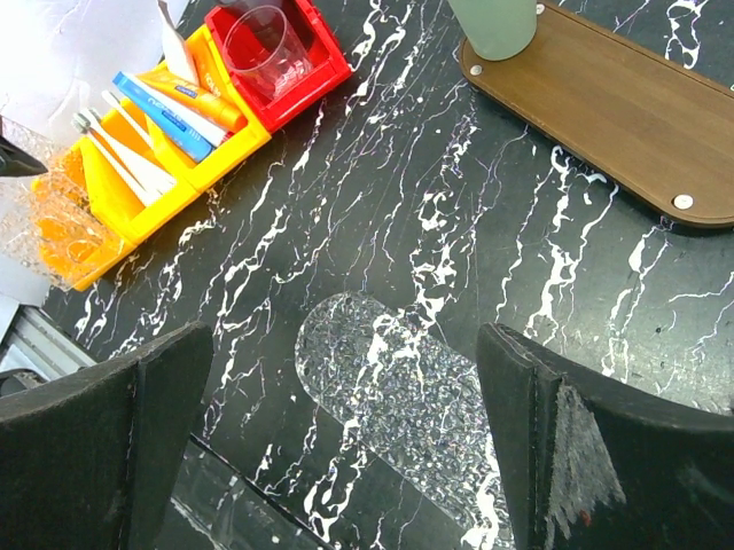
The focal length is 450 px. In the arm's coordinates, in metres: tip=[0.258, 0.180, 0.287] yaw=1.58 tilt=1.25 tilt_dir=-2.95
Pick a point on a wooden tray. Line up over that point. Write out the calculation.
Wooden tray: pixel (640, 117)
Spot straight below the gripper: (502, 390)
Offset right in the picture ≈ 0.136 m
Offset up in the picture ≈ 0.205 m
Picture right, in the arm's axes = (cos(yaw), sin(yaw)) = (cos(1.58), sin(1.58)) = (-0.009, 1.000)
Picture up, in the arm's axes = (-sin(yaw), cos(yaw)) = (-1.000, -0.009)
Move = offset right × picture right + offset up × picture up = 0.136 × (-0.009, 1.000) + 0.205 × (-1.000, -0.009) = (-0.206, 0.134) m
Goal = tip + move = (0.258, 0.180) + (-0.206, 0.134) = (0.052, 0.314) m
Distance to move = √((-0.206)² + 0.134²) = 0.246 m
Already lined up (within 0.02 m)? 0.246 ≥ 0.02, so no
